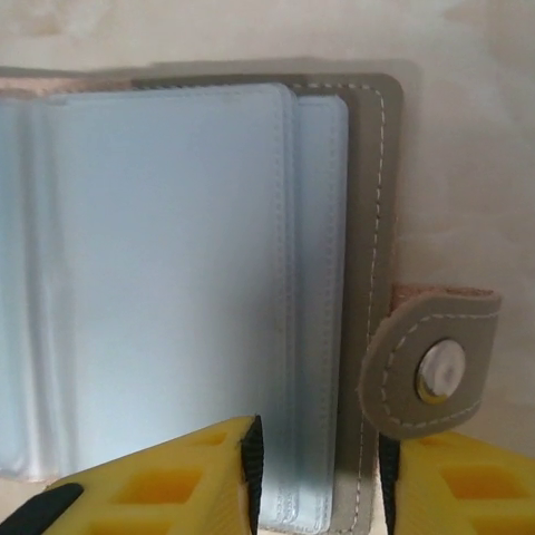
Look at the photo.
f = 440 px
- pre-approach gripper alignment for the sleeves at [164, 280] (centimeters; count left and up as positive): +3, +3
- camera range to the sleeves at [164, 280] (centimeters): 10
